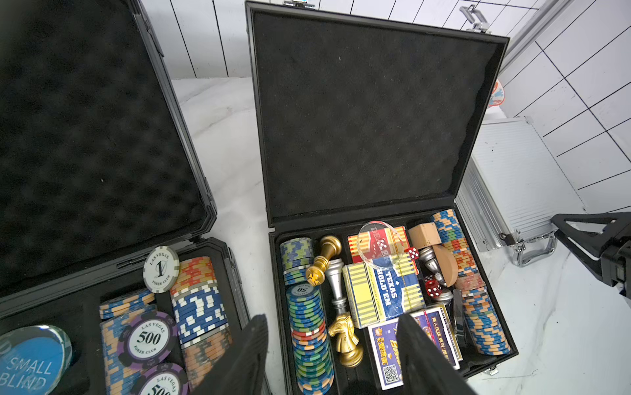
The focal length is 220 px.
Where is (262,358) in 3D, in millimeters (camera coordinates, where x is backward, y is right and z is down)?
(-86, -24, 59)

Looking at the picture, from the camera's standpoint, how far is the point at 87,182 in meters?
0.199

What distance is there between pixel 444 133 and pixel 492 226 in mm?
160

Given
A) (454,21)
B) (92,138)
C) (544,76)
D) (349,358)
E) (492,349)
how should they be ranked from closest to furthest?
1. (92,138)
2. (349,358)
3. (492,349)
4. (454,21)
5. (544,76)

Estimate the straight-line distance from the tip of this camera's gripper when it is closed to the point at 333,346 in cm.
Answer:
19.3

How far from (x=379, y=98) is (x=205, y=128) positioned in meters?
0.253

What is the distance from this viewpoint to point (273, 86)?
21.1 cm

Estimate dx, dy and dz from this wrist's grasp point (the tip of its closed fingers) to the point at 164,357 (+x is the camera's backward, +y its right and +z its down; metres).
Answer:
(-0.089, -0.133, 0.075)

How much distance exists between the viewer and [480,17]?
1.482 ft

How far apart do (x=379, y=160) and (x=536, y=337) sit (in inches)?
13.90

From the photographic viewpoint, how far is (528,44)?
53.1 cm

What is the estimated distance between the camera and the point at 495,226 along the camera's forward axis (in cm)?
33.7

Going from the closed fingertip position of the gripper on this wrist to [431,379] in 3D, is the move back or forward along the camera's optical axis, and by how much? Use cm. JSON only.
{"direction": "back", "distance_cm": 3.1}

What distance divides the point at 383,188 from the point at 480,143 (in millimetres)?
200

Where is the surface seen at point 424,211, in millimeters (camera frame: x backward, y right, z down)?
(-337, 154, 21)

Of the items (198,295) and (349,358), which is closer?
(198,295)

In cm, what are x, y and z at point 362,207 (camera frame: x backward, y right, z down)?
(-30.9, 5.4, 1.3)

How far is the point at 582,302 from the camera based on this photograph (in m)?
0.380

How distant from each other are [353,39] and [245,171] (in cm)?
20.9

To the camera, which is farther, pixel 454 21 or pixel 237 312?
pixel 454 21

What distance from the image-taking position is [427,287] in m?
0.293

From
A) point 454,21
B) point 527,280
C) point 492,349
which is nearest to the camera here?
point 492,349

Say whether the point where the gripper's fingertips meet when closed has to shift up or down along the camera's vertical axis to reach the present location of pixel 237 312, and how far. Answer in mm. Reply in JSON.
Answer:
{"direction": "down", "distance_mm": 57}

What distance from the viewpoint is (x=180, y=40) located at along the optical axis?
34.3cm

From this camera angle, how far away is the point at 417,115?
0.278 meters

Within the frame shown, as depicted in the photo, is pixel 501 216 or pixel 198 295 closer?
pixel 198 295

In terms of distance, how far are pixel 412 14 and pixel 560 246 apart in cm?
49.5
